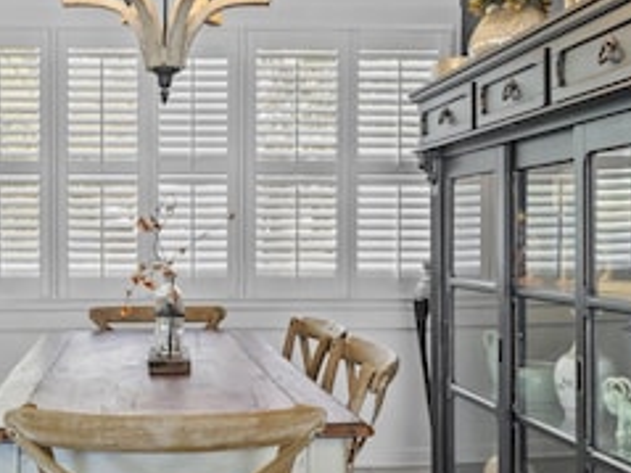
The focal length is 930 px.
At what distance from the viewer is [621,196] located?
2.43m

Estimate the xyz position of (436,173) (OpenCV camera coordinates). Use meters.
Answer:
(0.45, -0.24, 3.71)

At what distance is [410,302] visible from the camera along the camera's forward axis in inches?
196

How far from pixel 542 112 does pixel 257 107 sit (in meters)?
2.38

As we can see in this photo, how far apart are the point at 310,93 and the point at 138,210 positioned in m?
1.08

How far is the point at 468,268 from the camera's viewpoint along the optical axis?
3.41 metres

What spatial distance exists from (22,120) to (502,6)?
252 cm

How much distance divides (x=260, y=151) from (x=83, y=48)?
106 centimetres

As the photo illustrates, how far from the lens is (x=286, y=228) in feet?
16.1

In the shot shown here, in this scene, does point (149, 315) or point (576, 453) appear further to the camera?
point (149, 315)

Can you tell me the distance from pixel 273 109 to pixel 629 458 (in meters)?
2.91

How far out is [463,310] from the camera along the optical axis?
137 inches

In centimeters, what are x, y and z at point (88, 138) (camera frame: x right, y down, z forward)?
(-117, -50, 466)

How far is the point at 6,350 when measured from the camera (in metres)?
4.56

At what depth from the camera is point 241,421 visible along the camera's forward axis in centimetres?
173

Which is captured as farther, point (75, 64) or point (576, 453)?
point (75, 64)

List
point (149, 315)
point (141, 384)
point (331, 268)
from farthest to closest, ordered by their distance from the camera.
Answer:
point (331, 268), point (149, 315), point (141, 384)

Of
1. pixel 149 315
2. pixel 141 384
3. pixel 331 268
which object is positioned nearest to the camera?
pixel 141 384

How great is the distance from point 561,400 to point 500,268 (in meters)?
0.52

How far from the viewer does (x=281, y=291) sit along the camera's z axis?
487 centimetres

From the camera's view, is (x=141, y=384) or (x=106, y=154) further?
(x=106, y=154)

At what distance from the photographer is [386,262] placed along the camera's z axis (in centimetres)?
499

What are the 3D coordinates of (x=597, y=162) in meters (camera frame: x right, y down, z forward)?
(0.71, -0.19, 2.53)
